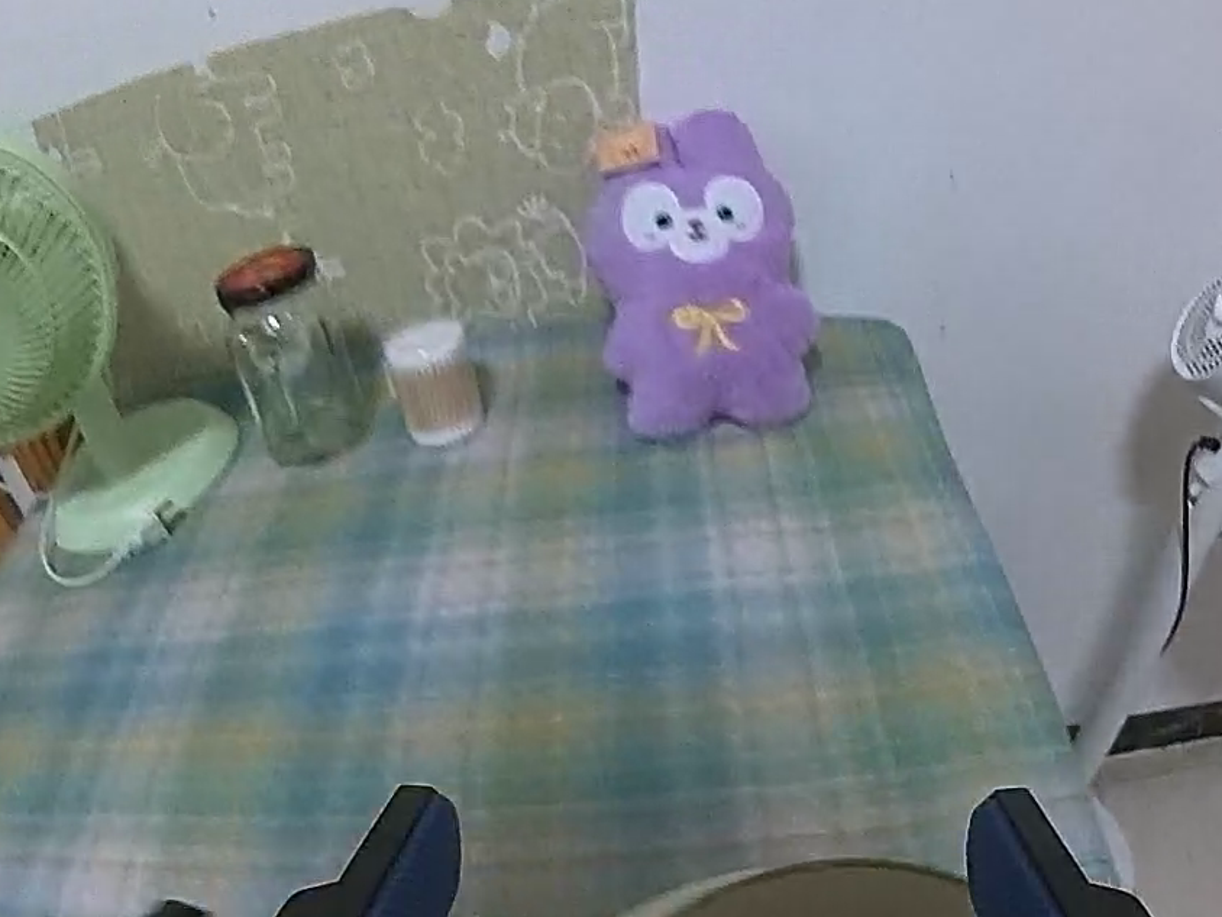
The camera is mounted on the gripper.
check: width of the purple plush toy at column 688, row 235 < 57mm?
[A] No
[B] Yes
A
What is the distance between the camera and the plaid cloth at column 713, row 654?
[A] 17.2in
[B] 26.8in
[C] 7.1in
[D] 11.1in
A
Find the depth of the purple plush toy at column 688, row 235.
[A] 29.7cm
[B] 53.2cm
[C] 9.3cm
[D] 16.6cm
B
